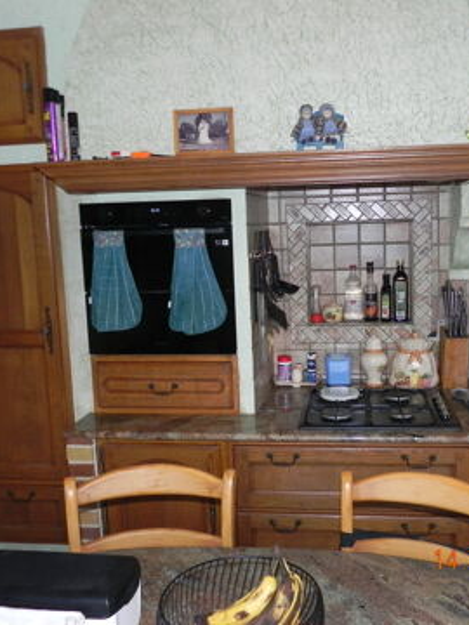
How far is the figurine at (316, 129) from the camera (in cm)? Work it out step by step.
Edge pixels: (293, 128), (347, 128)
True span ≈ 20.2 cm
Span in pixels = 347 - 293 = 54 px
Focal length ≈ 630 px
Depth = focal length × true span / span in pixels = 630 × 20.2 / 54 = 235.7 cm
